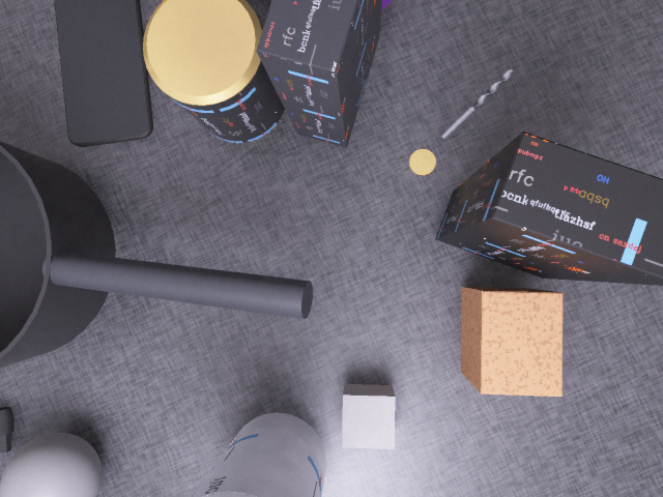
Report the depth value at the cube located at (368,416). Give it in cm. Number only. 38.4
Depth-wise, which is further back, the box located at (320,61) or the surface at (610,363)? surface at (610,363)
Measured from the camera, is the surface at (33,204) farther than the surface at (173,276)? yes
